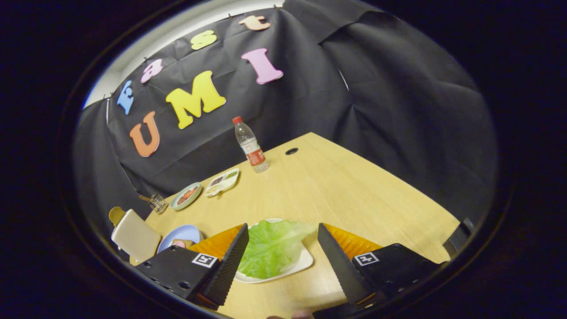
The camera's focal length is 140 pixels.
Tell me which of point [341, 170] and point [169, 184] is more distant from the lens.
point [169, 184]

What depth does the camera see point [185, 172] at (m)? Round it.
0.77

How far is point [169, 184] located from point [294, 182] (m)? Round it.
0.96

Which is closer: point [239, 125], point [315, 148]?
point [239, 125]

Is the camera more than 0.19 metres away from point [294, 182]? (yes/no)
yes

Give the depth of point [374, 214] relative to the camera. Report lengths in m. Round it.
0.18

